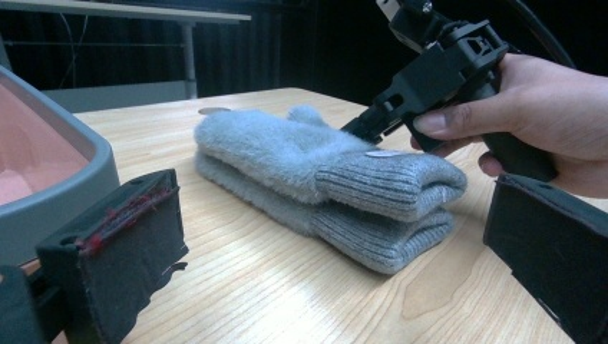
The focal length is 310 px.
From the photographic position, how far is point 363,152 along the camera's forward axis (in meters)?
0.196

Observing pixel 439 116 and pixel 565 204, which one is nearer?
pixel 565 204

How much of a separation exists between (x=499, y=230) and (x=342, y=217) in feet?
0.383

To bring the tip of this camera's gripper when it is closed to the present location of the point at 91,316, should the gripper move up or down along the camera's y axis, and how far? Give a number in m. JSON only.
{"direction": "down", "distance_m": 0.018}

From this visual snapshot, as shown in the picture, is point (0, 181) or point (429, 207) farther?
point (0, 181)

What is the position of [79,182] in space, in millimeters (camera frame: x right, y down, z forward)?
(-62, 3, 85)

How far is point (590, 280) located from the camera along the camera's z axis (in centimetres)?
6.3

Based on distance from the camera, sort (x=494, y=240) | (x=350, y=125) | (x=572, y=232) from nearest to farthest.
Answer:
(x=572, y=232) < (x=494, y=240) < (x=350, y=125)

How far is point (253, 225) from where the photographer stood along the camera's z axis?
0.224 m

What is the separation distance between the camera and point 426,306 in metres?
0.169

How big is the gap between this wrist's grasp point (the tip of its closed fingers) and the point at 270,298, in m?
0.084

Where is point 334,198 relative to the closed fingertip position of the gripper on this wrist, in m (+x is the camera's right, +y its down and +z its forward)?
(0.009, 0.008, 0.075)

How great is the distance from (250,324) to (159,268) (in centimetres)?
9.0

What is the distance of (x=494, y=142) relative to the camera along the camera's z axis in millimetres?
211

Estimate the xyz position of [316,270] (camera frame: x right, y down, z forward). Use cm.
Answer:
(0.7, 5.9, 18.8)

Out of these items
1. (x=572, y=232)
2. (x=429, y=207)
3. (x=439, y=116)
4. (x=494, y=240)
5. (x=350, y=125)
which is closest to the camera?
(x=572, y=232)

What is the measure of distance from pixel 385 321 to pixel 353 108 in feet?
1.469

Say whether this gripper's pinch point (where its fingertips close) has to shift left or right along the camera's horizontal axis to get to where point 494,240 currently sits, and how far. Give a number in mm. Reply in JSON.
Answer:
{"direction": "right", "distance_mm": 44}

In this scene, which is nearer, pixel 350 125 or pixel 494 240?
pixel 494 240

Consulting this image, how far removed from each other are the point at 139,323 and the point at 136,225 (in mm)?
109

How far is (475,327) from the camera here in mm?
158

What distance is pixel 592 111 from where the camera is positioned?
6.42 inches

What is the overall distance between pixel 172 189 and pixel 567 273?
0.094 meters

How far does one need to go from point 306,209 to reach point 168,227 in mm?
139

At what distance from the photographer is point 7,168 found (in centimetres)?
26.1

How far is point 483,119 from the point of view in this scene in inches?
7.45

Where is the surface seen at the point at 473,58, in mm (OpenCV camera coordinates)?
(100, -67, 182)
